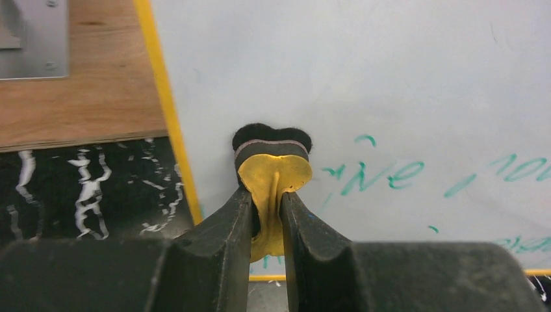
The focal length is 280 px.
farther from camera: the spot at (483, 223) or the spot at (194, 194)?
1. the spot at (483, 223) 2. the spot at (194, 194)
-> 1.
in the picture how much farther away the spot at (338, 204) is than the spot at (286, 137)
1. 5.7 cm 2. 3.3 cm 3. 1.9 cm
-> 2.
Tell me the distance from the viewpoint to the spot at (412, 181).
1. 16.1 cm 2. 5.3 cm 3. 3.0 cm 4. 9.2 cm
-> 1.
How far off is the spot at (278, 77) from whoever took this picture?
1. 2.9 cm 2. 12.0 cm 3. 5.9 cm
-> 2.
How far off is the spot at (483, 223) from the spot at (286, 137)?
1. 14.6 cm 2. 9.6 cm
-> 1.
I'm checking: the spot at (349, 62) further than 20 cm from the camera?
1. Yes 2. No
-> 2.
